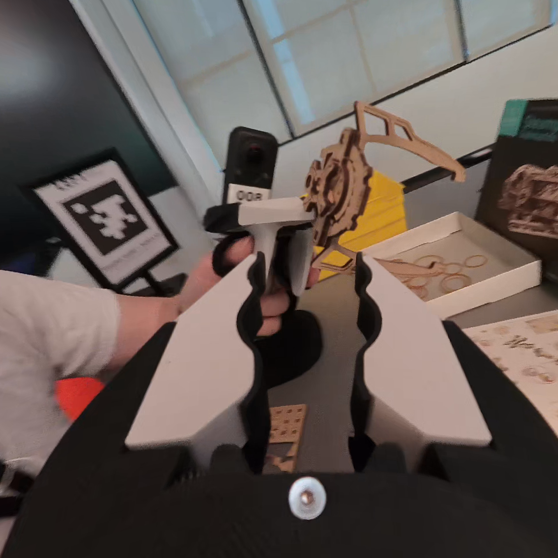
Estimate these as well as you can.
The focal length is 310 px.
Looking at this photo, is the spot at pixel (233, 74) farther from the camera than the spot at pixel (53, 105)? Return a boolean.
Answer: true
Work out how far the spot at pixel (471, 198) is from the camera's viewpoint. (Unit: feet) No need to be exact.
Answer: 2
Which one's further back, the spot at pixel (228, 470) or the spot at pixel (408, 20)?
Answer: spot at pixel (408, 20)
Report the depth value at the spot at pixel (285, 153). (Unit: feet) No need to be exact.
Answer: 9
